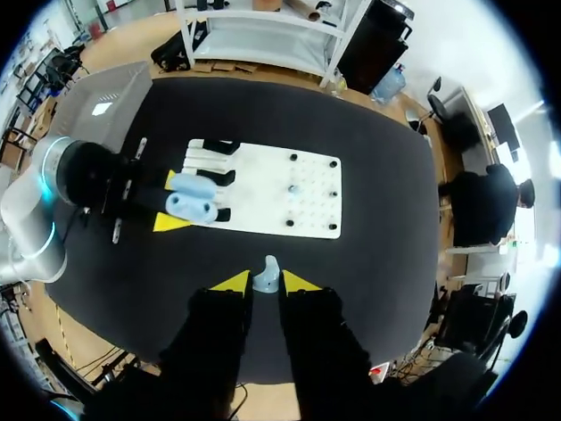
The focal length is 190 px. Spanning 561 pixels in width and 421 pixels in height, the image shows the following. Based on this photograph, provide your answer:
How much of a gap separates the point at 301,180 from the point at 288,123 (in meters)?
0.126

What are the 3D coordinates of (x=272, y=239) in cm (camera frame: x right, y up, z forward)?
(-1.3, -4.9, 31.6)

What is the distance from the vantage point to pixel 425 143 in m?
0.447

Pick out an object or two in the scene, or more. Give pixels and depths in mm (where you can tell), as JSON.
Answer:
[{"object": "case", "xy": [194, 196], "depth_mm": 165}, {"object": "small light blue earbud", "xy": [267, 276]}]

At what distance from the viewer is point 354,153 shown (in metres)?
0.375

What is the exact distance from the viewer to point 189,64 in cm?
107.0

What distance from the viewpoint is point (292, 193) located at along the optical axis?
0.330 meters

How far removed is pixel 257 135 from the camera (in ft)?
1.112

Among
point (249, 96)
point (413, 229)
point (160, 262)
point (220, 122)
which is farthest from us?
point (413, 229)

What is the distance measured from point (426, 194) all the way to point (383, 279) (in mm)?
273

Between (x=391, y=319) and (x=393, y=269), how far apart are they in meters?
0.130

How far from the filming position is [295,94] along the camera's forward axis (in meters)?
0.373

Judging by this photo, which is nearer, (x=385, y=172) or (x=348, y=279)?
(x=348, y=279)

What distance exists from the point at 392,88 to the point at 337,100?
4.557 feet

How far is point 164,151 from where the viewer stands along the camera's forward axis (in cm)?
30.1

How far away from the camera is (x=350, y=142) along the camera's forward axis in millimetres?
378

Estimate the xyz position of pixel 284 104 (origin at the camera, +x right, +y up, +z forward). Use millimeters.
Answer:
(10, 228, 362)

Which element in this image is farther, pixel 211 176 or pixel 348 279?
pixel 348 279
